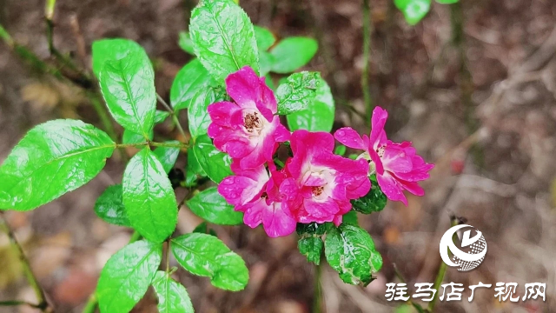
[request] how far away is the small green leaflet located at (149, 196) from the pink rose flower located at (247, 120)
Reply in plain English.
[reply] 5.4 centimeters or so.
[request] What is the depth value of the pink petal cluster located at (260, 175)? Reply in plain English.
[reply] 28.1 centimeters.
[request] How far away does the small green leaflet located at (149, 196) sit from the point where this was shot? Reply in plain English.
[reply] The camera is 29.0 centimeters from the small green leaflet located at (149, 196).
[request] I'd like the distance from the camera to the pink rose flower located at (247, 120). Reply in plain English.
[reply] Around 27.8 centimeters.
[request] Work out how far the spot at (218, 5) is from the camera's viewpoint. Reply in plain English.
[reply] Depth: 29.8 centimeters.
